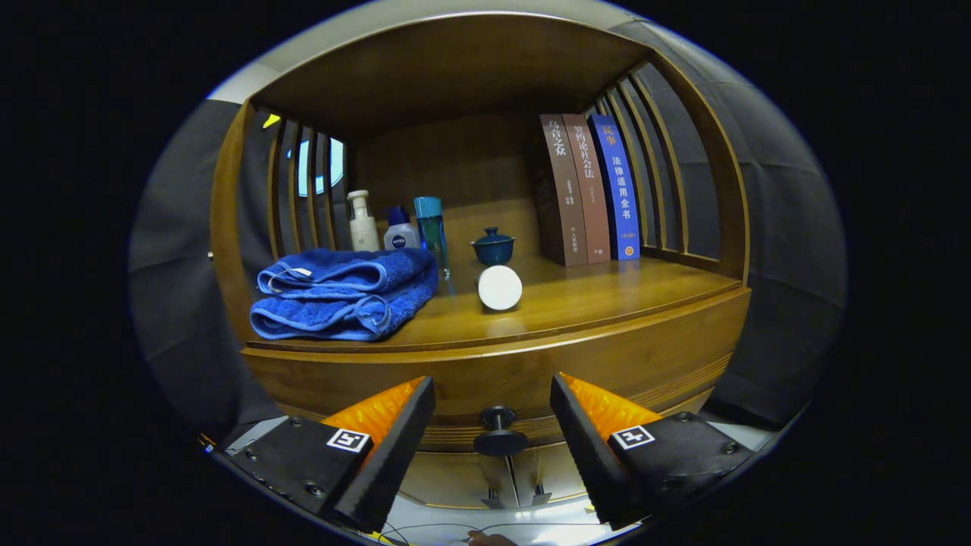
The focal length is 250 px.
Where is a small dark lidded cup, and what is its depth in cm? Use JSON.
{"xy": [491, 245], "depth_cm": 36.5}
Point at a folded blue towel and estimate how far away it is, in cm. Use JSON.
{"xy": [345, 291], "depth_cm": 17.8}
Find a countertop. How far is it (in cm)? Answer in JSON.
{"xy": [606, 296], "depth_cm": 20.4}
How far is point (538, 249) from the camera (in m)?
0.49
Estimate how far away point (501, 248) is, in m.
0.37
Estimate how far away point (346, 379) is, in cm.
15.0
